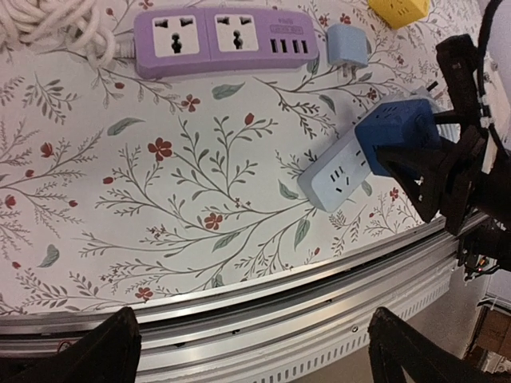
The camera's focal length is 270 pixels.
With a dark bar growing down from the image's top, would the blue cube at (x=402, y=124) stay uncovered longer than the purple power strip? yes
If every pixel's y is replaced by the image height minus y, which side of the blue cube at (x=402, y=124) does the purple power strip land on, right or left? left
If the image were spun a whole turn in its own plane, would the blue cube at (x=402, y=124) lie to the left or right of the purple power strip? right
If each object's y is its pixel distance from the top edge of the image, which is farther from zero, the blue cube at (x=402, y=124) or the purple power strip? the blue cube
